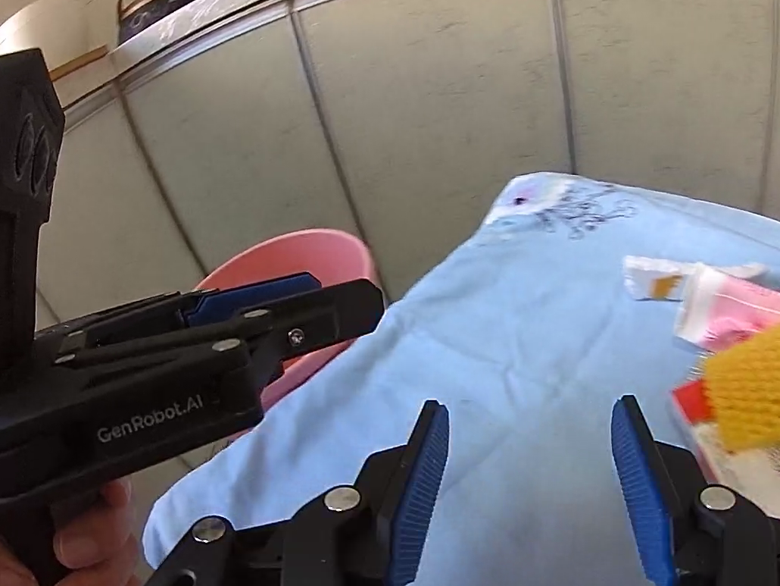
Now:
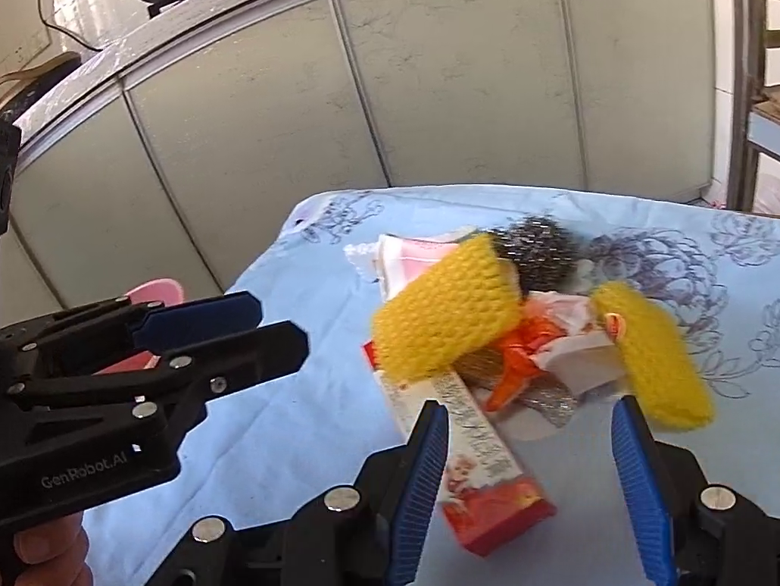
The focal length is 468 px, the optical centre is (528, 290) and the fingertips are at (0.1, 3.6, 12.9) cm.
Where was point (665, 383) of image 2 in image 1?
out of view
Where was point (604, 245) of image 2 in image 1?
out of view
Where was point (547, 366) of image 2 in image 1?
out of view
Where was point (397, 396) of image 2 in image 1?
[725, 461]
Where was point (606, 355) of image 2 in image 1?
out of view
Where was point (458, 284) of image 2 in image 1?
out of view
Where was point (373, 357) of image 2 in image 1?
[689, 407]
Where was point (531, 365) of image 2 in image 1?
out of view
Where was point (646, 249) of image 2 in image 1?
out of view
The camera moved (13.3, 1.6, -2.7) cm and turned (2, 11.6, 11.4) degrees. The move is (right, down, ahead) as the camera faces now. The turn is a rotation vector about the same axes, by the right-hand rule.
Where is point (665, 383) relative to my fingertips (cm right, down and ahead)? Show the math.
In image 1: out of view, so can't triangulate
Depth ≈ 20.6 cm
Right of the camera ≈ 6.3 cm
Down from the camera ≈ 4.3 cm
From the fingertips = (right, down, depth) - fingertips = (6.3, 4.3, 20.6) - (0.1, 3.6, 12.9) = (6.2, 0.7, 7.7) cm
Would the fingertips close on that exact spot? no
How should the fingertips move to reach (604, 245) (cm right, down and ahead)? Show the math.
In image 1: out of view, so can't triangulate
Depth ≈ 32.6 cm
Right of the camera = (x - centre x) · depth / focal length = (604 - 528) · 32.6 / 468 = 5.3 cm
Down from the camera = (y - centre y) · depth / focal length = (245 - 290) · 32.6 / 468 = -3.1 cm
From the fingertips = (right, down, depth) - fingertips = (5.3, -3.1, 32.6) - (0.1, 3.6, 12.9) = (5.2, -6.7, 19.7) cm
Would the fingertips close on that exact spot? no
